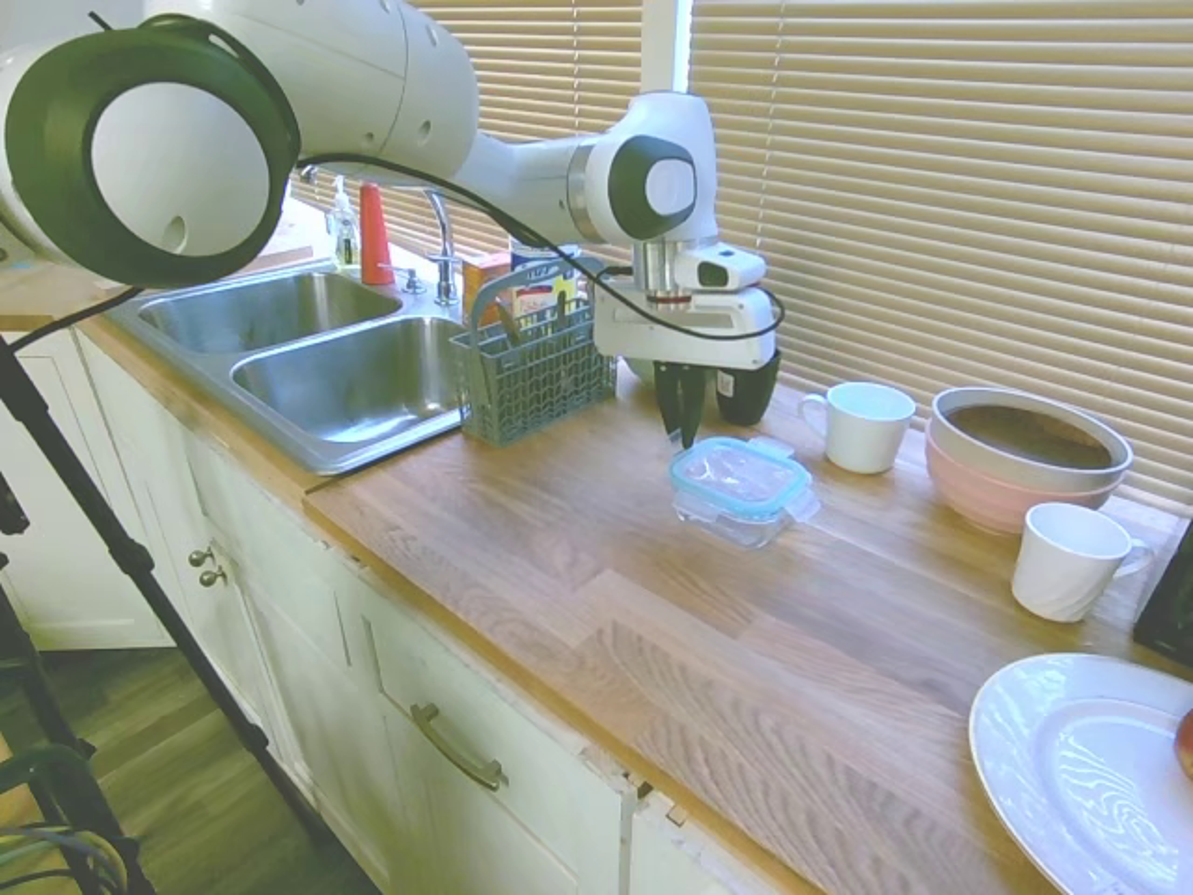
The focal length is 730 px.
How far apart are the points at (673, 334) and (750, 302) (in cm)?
9.5
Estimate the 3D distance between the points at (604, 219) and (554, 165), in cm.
7.0
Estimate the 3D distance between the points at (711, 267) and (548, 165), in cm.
17.2
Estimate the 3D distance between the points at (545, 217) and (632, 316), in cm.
16.1
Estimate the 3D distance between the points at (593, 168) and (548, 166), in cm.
5.3
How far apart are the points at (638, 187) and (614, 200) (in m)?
0.022
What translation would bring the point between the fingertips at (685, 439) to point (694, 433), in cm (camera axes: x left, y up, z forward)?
-0.9, 0.6, -0.7
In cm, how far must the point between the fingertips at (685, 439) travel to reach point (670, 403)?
4.6
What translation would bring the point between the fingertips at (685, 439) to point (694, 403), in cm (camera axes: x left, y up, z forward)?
-0.6, 3.7, -3.1
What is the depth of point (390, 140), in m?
0.423
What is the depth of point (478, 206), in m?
0.632
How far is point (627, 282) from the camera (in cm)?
77.1
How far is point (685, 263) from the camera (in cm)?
68.4
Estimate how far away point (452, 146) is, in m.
0.450
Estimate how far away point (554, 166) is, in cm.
62.6
